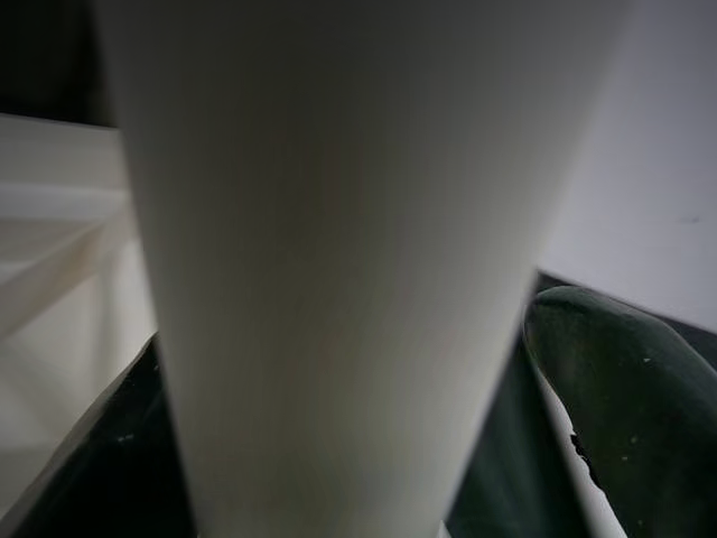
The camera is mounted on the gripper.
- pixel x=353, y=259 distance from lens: 2.5 in.
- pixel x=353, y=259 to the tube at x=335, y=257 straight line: 0.1 in.
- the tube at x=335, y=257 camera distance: 2.5 in.
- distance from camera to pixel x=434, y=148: 2.4 in.
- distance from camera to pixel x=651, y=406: 2.5 in.
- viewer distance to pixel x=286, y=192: 2.4 in.
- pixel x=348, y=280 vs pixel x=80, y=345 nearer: Pixel x=348, y=280.
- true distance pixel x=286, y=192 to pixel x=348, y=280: 0.6 in.
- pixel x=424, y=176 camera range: 2.4 in.
